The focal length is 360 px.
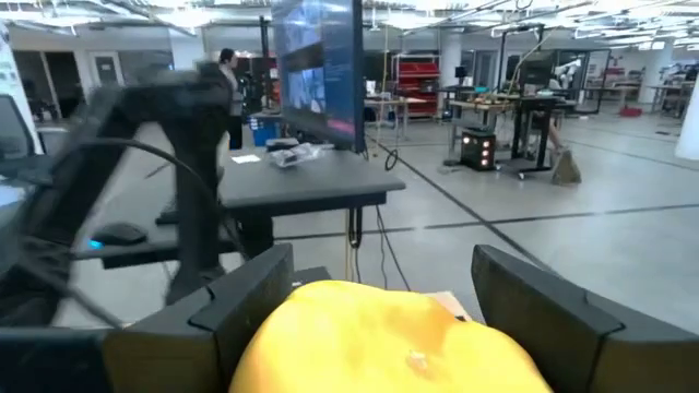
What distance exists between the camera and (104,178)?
30.9cm

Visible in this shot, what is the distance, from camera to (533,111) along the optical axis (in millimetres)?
4136

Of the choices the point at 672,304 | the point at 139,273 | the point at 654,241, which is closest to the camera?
the point at 672,304

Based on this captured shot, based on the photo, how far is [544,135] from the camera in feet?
13.43

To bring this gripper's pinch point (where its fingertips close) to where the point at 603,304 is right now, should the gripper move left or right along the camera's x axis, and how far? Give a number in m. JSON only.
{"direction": "right", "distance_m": 0.039}

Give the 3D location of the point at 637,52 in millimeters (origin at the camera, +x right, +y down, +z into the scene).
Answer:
(4392, -2212, 5374)

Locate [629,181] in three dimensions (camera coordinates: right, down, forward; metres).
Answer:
(3.079, -0.178, 3.868)

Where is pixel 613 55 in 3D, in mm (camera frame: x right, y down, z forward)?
(4021, -2176, 5365)

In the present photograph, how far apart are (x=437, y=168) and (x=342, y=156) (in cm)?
360.5

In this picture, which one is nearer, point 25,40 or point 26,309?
point 26,309

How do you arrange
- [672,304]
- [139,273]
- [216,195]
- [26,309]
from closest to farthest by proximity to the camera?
[26,309]
[216,195]
[672,304]
[139,273]

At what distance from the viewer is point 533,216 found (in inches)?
120.86

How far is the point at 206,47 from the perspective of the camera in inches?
188.16

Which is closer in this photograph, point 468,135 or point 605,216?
point 605,216

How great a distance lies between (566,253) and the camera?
8.038 ft

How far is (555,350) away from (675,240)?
345.9 centimetres

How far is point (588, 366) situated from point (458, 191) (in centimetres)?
383.5

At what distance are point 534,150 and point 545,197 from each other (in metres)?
1.25

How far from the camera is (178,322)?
0.197ft

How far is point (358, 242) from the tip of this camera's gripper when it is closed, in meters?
1.26

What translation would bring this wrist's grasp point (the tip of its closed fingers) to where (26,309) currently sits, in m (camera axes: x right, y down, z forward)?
(-0.245, 0.063, 0.148)

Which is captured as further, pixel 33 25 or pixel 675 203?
pixel 33 25

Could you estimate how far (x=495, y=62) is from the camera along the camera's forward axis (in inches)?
209.64

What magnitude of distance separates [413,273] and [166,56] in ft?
14.69

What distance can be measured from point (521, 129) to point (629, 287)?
2719mm

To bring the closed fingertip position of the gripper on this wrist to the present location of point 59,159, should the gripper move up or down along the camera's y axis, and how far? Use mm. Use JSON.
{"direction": "up", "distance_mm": 50}

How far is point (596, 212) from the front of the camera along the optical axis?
3.12 m
